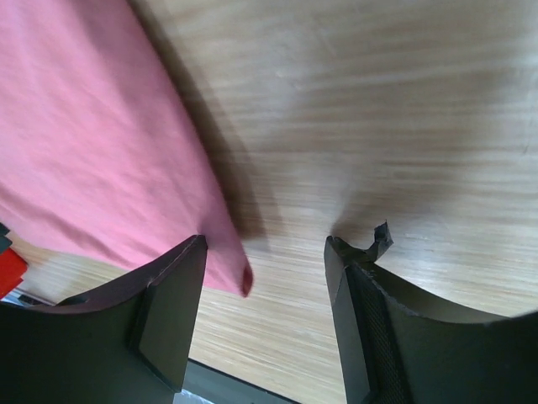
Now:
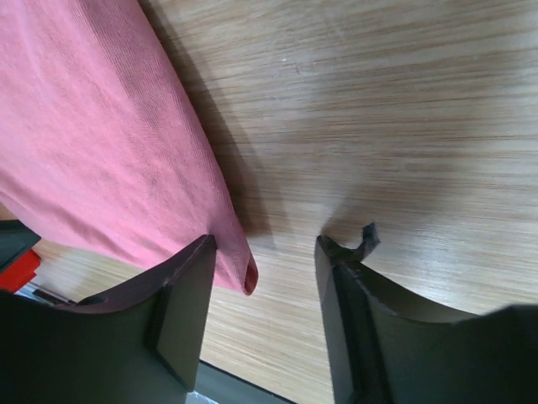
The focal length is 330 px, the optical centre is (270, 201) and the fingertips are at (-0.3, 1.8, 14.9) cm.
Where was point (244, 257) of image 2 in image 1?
[238, 259]
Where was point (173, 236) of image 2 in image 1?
[169, 241]
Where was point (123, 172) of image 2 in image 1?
[120, 180]
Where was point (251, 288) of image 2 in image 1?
[247, 289]
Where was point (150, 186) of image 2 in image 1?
[146, 194]
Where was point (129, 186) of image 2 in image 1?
[125, 194]
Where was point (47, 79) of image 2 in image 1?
[44, 91]
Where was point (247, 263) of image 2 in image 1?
[243, 265]
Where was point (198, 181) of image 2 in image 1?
[194, 189]
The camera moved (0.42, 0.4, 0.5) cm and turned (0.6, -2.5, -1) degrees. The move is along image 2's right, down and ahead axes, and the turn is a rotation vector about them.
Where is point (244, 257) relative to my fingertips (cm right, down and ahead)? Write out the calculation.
In image 1: (238, 259)
Lens distortion: small
With the camera's turn undone = (238, 259) rotated by (-0.6, 2.5, 1) degrees = (251, 262)
Disparity in x = 251 − 244 = 7 px, too small to triangulate
Estimated depth ≈ 15.4 cm
Right of the camera = (x − centre x) × depth ÷ focal length = (244 − 270) × 15.4 ÷ 330 = -1.2 cm
Down from the camera = (y − centre y) × depth ÷ focal length = (257 − 201) × 15.4 ÷ 330 = 2.6 cm
From the fingertips = (right, down, depth) − fingertips = (-1.2, 2.6, 15.4) − (-0.3, 1.8, 14.9) = (-0.9, 0.8, 0.5) cm
If I closed now, would that point be between the fingertips? yes
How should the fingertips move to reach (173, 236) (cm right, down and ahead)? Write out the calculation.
In image 1: (169, 241)
Lens distortion: small
With the camera's turn undone = (169, 241) rotated by (-0.6, 2.5, 1) degrees = (184, 242)
Disparity in x = 184 − 173 = 11 px
Pixels from centre = 184 − 270 = -86 px
Depth = (focal length × move right − pixels from centre × move ahead) ÷ disparity = (330 × 0.42 − (-86) × 0.5) ÷ 11 = (138.6 − (-43)) ÷ 11 = 181.6 ÷ 11 = 16.5 cm
Right of the camera = (x − centre x) × depth ÷ focal length = (173 − 270) × 16.5 ÷ 330 = -4.8 cm
Down from the camera = (y − centre y) × depth ÷ focal length = (236 − 201) × 16.5 ÷ 330 = 1.8 cm
From the fingertips = (right, down, depth) − fingertips = (-4.8, 1.8, 16.5) − (-0.3, 1.8, 14.9) = (-4.5, 0.0, 1.6) cm
If I closed now, would that point be between the fingertips? maybe
